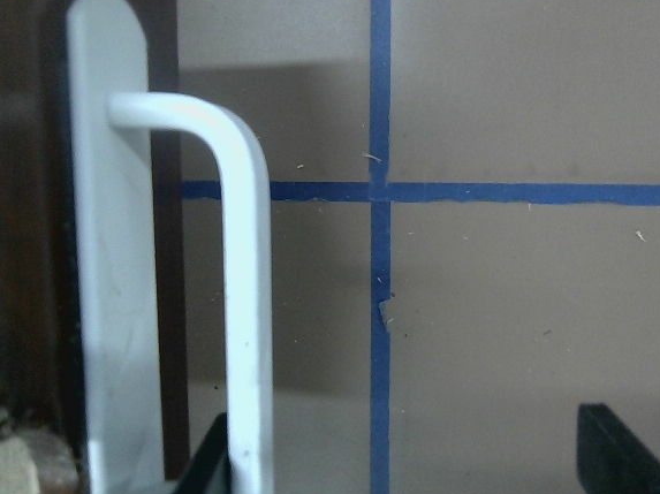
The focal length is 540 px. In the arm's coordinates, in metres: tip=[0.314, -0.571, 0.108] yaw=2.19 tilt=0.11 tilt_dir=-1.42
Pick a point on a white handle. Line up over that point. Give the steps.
White handle: pixel (226, 134)
Going straight down, the gripper lands at: (418, 327)
Offset right in the image ≈ -0.041 m
Offset up in the image ≈ 0.082 m
Image right, in the arm's axes = (cos(yaw), sin(yaw)) = (cos(2.19), sin(2.19)) = (-0.580, 0.814)
Image up, in the arm's axes = (-sin(yaw), cos(yaw)) = (-0.814, -0.580)
Move = offset right × image right + offset up × image up = -0.041 × (-0.580, 0.814) + 0.082 × (-0.814, -0.580) = (-0.043, -0.081) m
Goal = tip + move = (0.314, -0.571) + (-0.043, -0.081) = (0.271, -0.652) m
Length of the move = √((-0.043)² + (-0.081)²) = 0.092 m
Lined up already (within 0.02 m)? 0.092 ≥ 0.02, so no
